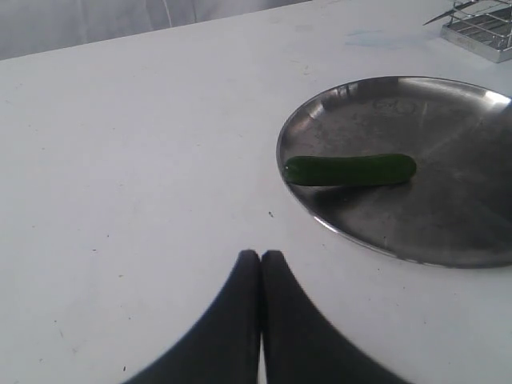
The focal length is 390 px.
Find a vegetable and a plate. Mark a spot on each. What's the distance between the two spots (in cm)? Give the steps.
Vegetable: pixel (351, 170), depth ≈ 31.7 cm
Plate: pixel (448, 208), depth ≈ 30.2 cm
Difference in the image plane ≈ 7.5 cm
Depth difference = 31.7 − 30.2 = 1.5 cm
Distance = √(difference in the image plane² + depth difference²) = √(7.5² + 1.5²) = 7.6 cm
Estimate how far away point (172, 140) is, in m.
0.41
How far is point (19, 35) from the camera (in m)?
0.70
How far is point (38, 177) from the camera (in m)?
0.38
